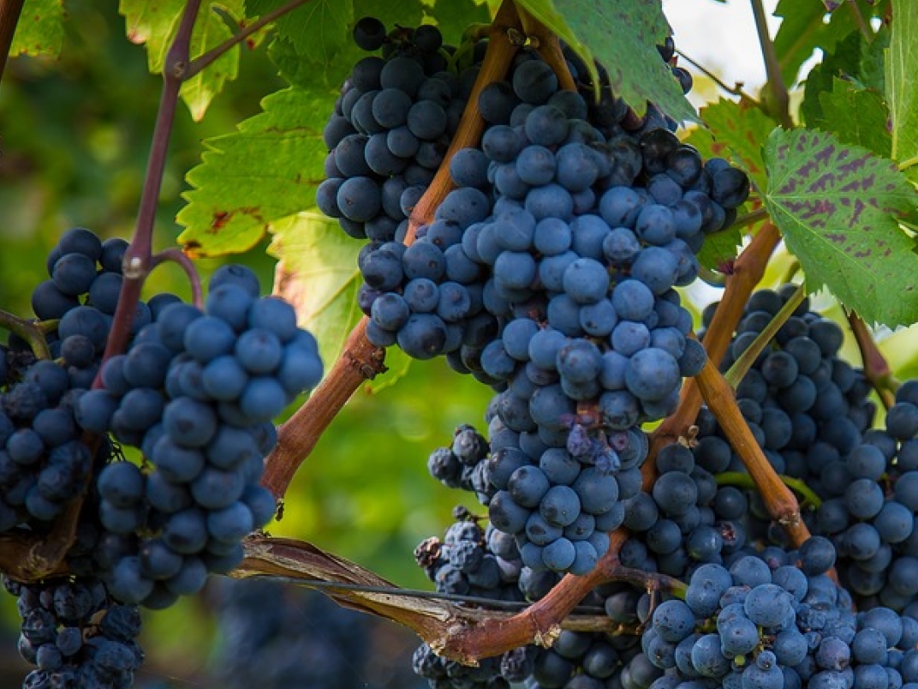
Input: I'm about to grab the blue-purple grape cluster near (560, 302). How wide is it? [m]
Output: around 0.102 m
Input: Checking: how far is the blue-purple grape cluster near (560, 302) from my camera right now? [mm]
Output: around 586 mm
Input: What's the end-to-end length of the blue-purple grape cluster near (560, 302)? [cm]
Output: around 15.4 cm
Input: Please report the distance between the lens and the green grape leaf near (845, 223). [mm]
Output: around 647 mm
